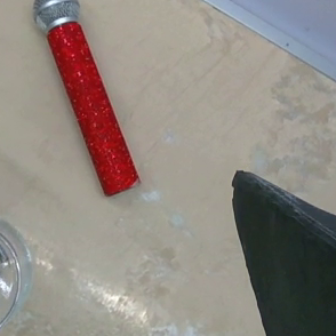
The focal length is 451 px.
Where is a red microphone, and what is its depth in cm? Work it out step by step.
Pixel: (86, 104)
Opposite edges: (67, 96), (103, 83)
Apparent size = √((103 - 67)² + (96 - 83)²) = 38 px
Physical size ≈ 3.9 cm
Distance from the camera = focal length · physical size / apparent size = 451 · 3.9 / 38 = 46.3 cm
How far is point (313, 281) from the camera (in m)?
0.09
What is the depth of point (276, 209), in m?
0.11
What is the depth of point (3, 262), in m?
0.22
